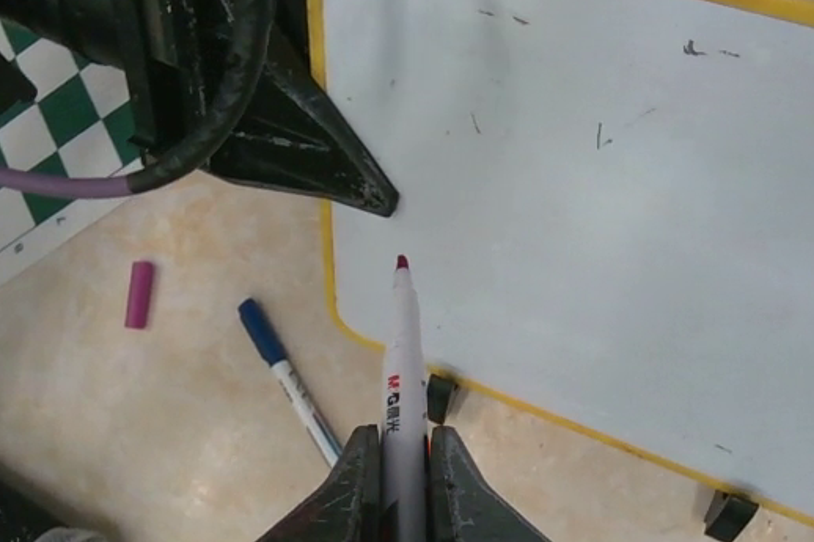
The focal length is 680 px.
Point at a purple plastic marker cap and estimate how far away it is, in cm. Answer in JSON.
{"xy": [140, 271], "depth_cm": 41.4}
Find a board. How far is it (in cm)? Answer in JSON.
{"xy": [62, 135], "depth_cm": 43.8}
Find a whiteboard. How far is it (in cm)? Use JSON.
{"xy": [766, 277], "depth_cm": 23.8}
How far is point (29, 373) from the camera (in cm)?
44.0
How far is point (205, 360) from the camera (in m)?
0.411
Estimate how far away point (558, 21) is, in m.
0.208
